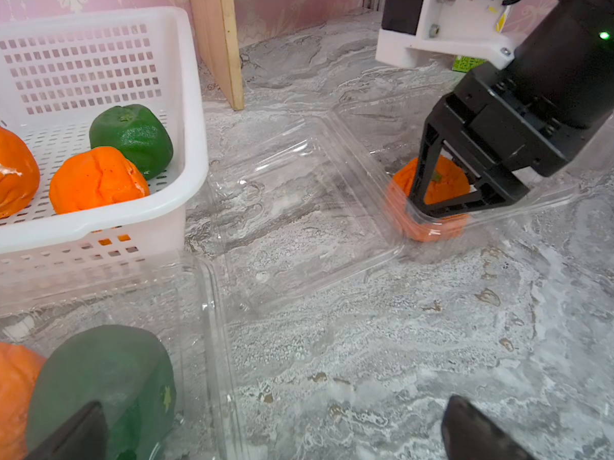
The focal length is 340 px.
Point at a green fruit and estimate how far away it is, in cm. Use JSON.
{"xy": [108, 385], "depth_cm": 15.6}
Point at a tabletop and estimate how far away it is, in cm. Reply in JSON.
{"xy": [479, 343], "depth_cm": 22.6}
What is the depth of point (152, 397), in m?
0.164
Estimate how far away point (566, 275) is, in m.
0.259
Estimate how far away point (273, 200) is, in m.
0.329
